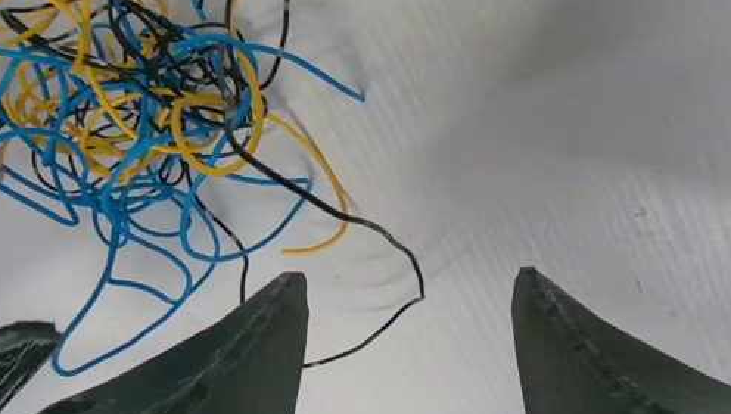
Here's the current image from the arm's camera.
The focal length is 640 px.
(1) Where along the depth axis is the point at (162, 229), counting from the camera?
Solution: Roughly 28.1 centimetres.
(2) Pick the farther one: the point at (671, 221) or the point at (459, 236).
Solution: Looks like the point at (459, 236).
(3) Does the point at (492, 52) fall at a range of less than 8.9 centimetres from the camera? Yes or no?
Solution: no
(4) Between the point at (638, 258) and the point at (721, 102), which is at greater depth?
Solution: The point at (638, 258) is further.
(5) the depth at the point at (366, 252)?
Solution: Close to 23.4 centimetres.
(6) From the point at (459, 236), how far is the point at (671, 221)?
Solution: 6.7 centimetres
